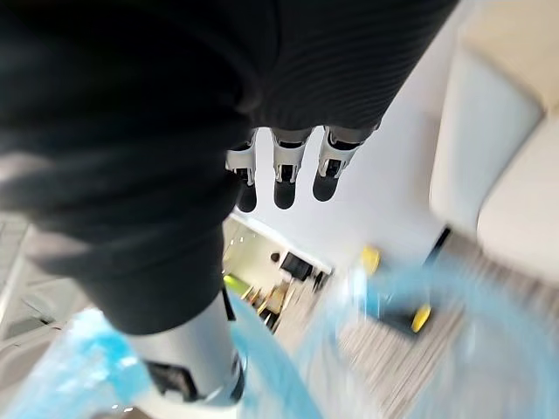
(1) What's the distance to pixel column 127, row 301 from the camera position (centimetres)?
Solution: roughly 6.2 centimetres
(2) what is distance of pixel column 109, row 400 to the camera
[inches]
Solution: roughly 4.7 inches
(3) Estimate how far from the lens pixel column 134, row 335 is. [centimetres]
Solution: roughly 7.1 centimetres
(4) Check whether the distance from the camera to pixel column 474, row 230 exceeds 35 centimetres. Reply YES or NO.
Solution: YES
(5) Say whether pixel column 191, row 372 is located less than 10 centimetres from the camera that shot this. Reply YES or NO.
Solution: YES
